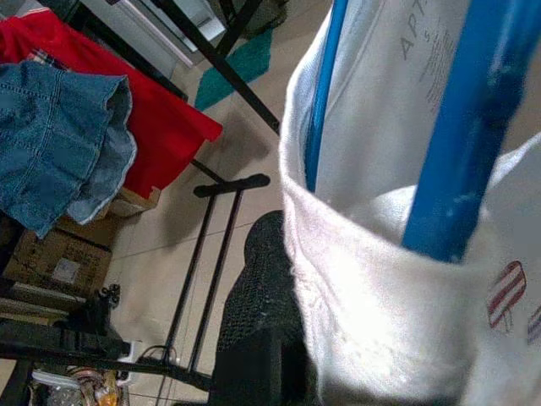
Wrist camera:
In this image, the depth of point column 63, row 370 is roughly 43.4 in.
The difference in camera distance, point column 124, row 93 minus point column 442, row 306, is 29.0 in.
The distance from the camera to point column 41, row 392 is 43.3 in.
Point column 449, row 364 is at a depth of 2.6 in.
In the depth comparison of point column 456, row 265 and point column 217, row 208, the closer one is point column 456, row 265.
In the real scene, point column 41, row 392 and point column 456, row 265 are separated by 56.5 in, point to point.
Going straight from point column 217, row 208 to point column 449, row 364 covers 48.6 in.
